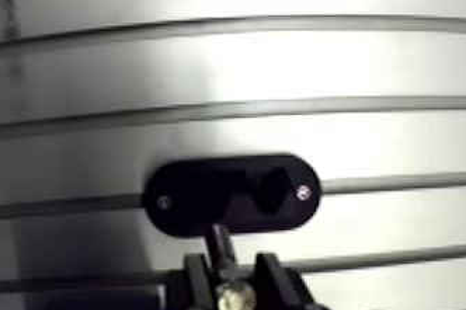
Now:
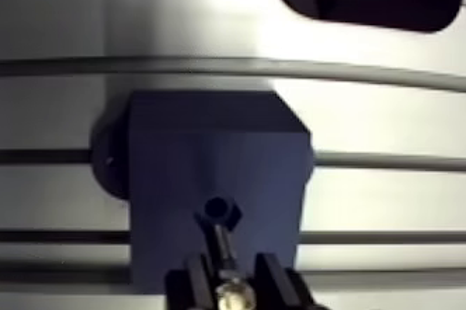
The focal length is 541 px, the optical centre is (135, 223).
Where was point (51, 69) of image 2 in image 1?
out of view
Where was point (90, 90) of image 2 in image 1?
[13, 305]
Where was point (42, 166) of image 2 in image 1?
out of view
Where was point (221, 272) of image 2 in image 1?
on the gripper
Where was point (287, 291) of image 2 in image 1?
on the gripper
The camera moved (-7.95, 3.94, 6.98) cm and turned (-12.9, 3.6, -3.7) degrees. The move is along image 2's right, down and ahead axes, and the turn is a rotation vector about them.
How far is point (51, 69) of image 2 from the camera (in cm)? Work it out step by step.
Same point in image 1: out of view, so can't triangulate
Depth ≈ 27.3 cm
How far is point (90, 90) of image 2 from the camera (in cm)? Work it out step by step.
Same point in image 1: (13, 305)
Lens distortion: small
Without the rotation = (13, 305) rotated by (12.9, -3.6, 3.7) degrees = (-24, 174)
Shift in x = -24 − 90 = -114 px
Pixels from centre = -24 − 135 = -159 px
Depth = (focal length × move right − pixels from centre × move ahead) ÷ shift = (541 × (-7.95) − (-159) × 6.98) ÷ (-114) = (-4300.95 − (-1109.82)) ÷ (-114) = -3191.13 ÷ (-114) = 28.0 cm
